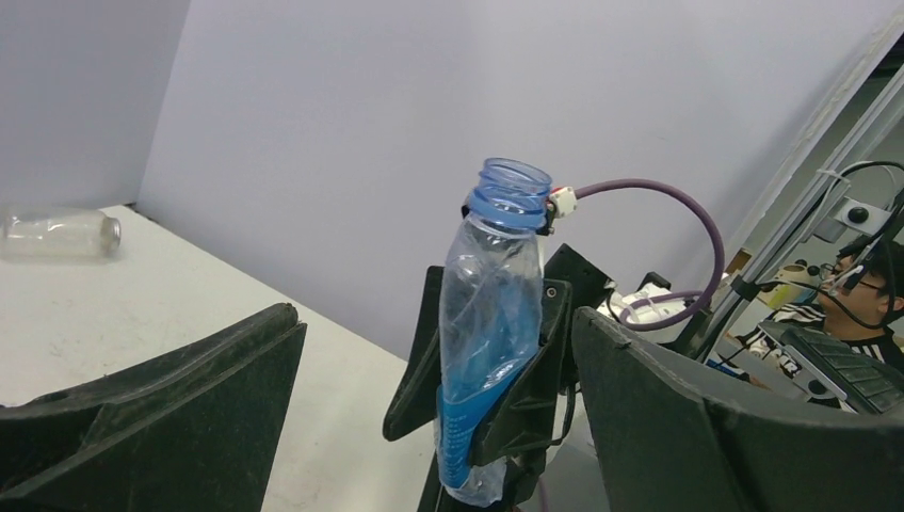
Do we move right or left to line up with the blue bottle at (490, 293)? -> For alignment with the blue bottle at (490, 293), the direction of travel is right.
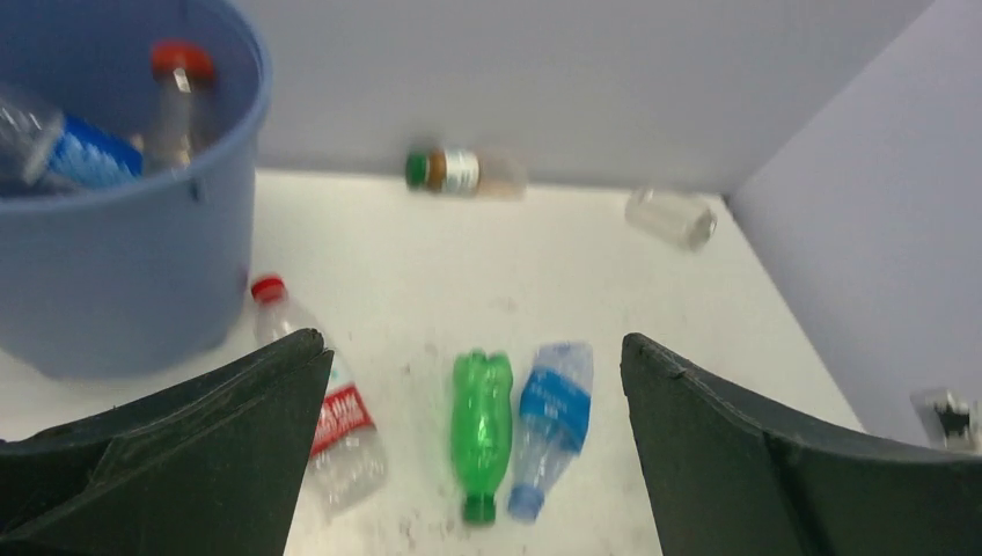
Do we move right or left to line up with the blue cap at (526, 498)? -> For alignment with the blue cap at (526, 498), the direction of travel is right.
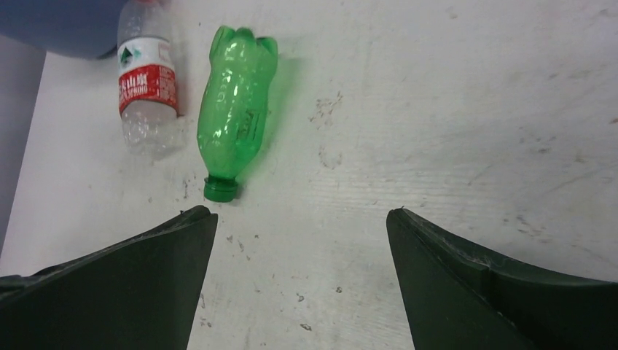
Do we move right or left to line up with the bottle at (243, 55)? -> For alignment with the bottle at (243, 55), the direction of travel is left.
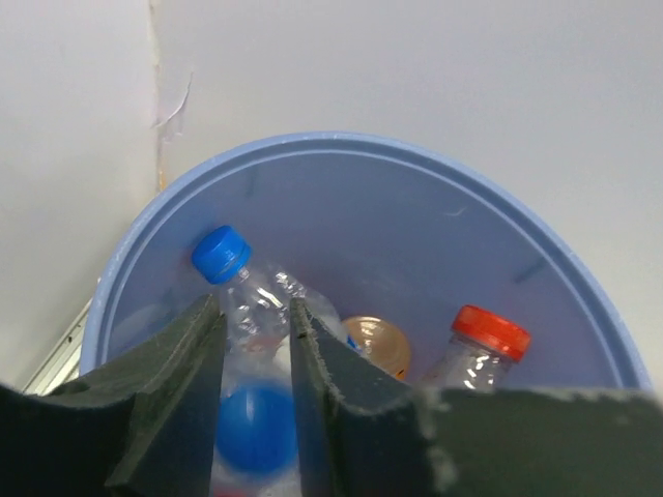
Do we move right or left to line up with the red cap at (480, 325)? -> For alignment with the red cap at (480, 325), the direction of travel is right.
